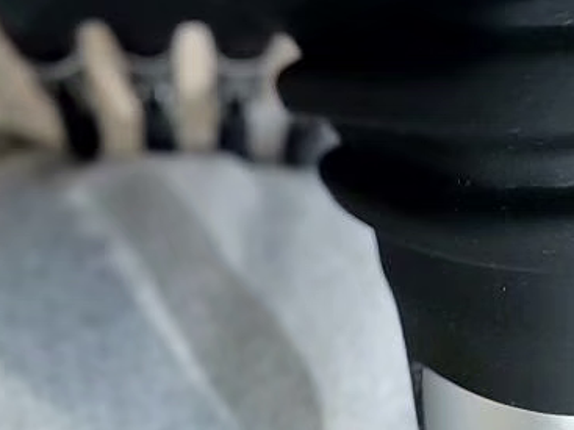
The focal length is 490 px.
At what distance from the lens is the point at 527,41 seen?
5.3cm

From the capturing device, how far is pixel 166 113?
146 mm

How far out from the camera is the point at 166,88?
0.464ft

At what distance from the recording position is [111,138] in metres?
0.144

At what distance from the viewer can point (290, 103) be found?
0.241ft

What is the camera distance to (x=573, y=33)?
52mm

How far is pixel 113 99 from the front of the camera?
0.455ft
